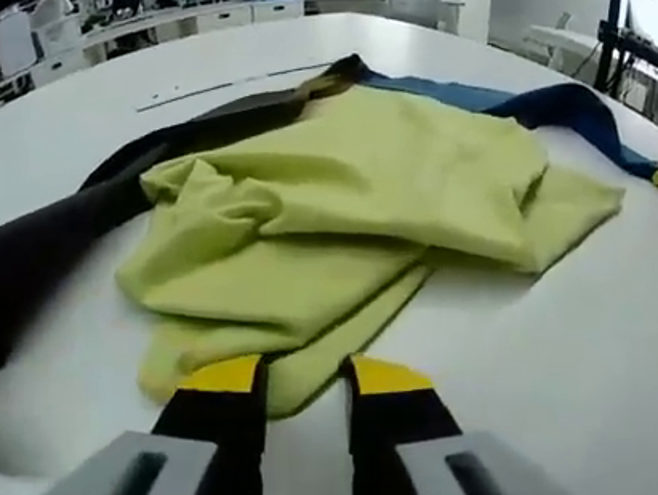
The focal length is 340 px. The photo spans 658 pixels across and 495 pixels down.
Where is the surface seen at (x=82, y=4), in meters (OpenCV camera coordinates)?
(-4.008, -3.945, 3.345)

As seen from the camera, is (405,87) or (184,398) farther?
(405,87)

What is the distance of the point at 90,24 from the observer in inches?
112.41

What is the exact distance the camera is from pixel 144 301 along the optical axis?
0.136 m

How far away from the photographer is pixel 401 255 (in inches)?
6.26

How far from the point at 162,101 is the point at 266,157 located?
0.250m

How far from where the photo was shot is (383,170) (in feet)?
0.658

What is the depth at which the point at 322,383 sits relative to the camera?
4.63 inches

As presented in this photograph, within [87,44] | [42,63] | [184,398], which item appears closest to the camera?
[184,398]

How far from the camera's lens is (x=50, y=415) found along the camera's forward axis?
97mm

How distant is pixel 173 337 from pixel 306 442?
0.229 ft

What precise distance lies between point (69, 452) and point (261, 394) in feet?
0.300

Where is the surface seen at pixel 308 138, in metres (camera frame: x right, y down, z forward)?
(-0.014, -0.078, 0.235)

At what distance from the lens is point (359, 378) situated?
0.104 meters

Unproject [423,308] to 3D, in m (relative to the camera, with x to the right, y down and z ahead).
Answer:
(0.042, 0.027, 0.146)

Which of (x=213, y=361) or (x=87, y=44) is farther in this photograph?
(x=87, y=44)

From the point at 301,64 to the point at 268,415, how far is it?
0.451 meters

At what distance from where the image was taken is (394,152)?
0.722ft

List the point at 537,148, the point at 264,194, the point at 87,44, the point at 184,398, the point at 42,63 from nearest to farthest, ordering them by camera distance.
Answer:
the point at 184,398 < the point at 264,194 < the point at 537,148 < the point at 42,63 < the point at 87,44

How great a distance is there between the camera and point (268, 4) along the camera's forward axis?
1820 millimetres

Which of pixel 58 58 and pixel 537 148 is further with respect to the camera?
pixel 58 58

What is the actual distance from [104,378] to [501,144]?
0.984 feet

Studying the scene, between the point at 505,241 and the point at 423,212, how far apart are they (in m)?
0.044
